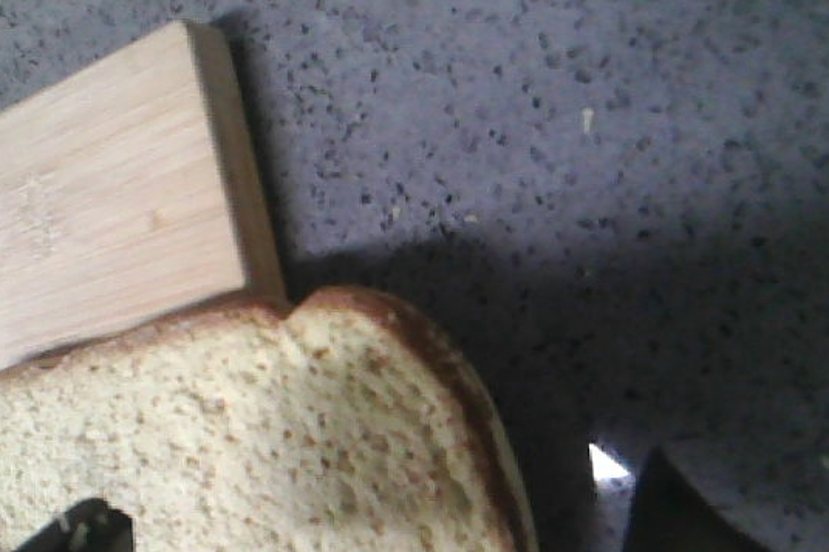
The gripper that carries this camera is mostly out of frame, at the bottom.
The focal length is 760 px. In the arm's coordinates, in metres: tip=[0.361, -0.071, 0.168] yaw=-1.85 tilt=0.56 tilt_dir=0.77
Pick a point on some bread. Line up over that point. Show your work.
Bread: pixel (307, 461)
Going straight down, the gripper lands at: (456, 494)
Error right in the image ≈ -0.032 m
Error up in the image ≈ 0.003 m
Image right, in the arm's axes = (cos(yaw), sin(yaw)) = (cos(-1.85), sin(-1.85)) = (-0.276, -0.961)
Image up, in the arm's axes = (-sin(yaw), cos(yaw)) = (0.961, -0.276)
Move = error right * image right + error up * image up = -0.032 * (-0.276, -0.961) + 0.003 * (0.961, -0.276) = (0.012, 0.030) m
Goal = tip + move = (0.361, -0.071) + (0.012, 0.030) = (0.373, -0.041) m
Distance to move = sqrt(0.012^2 + 0.030^2) = 0.032 m
Lined up before moving (within 0.02 m)? 0.032 >= 0.02, so no
